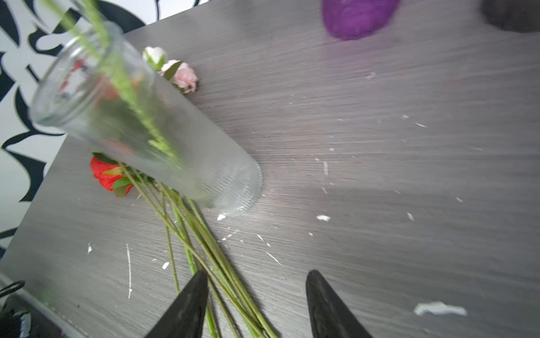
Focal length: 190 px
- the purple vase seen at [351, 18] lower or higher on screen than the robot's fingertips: Higher.
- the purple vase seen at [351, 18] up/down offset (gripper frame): Up by 5.7 inches.
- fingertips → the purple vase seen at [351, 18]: 12.9 inches.
